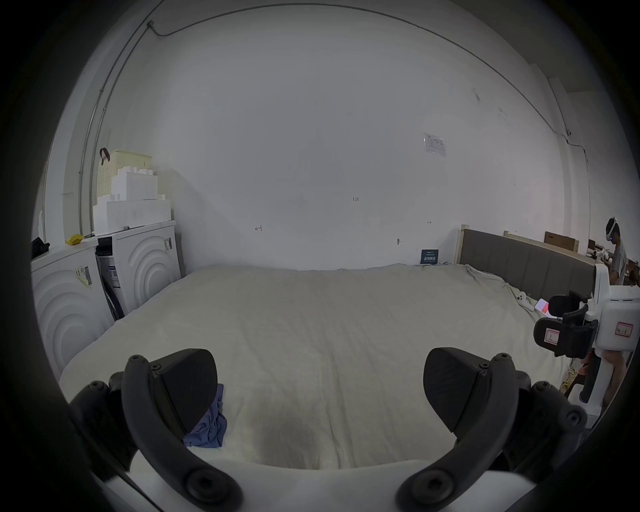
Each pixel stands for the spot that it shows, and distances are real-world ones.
**Can you measure the point at (324, 308) to the point at (453, 329)?**
About 49.7 centimeters.

**Depth reading at the point at (268, 224)?**
About 120.4 centimeters.

**In terms of distance from the camera, by what margin does the point at (290, 121) exceed the point at (453, 329)?**
About 51.4 centimeters.

